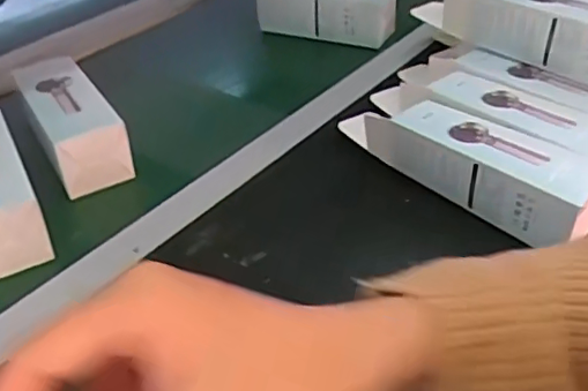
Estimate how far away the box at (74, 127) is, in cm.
60.2
